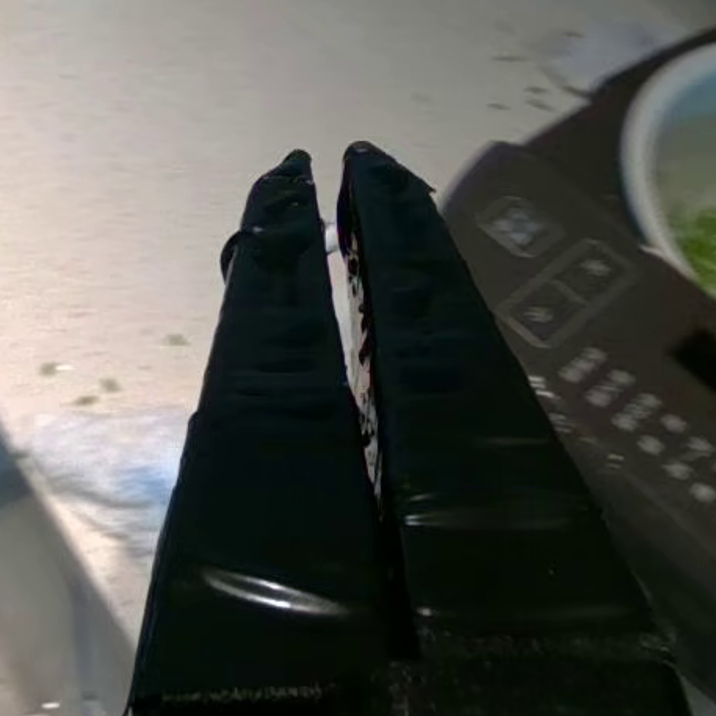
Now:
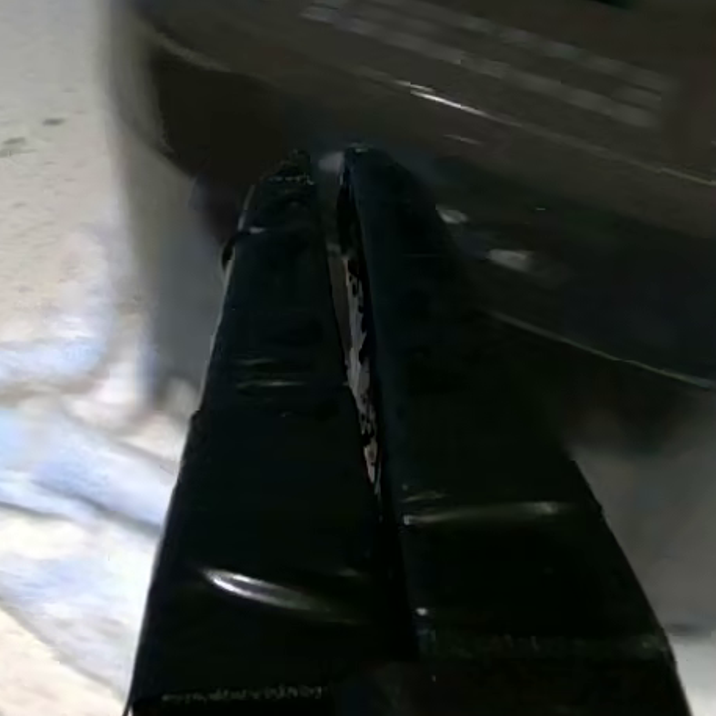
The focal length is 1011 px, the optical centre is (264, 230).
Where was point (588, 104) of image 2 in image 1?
out of view
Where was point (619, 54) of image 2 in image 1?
out of view
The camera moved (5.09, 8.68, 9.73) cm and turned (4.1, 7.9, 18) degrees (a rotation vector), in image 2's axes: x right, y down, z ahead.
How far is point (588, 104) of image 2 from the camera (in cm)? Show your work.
In image 1: out of view, so can't triangulate
Depth ≈ 19.1 cm
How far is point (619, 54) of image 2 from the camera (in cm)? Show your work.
In image 1: out of view, so can't triangulate
Depth ≈ 19.9 cm
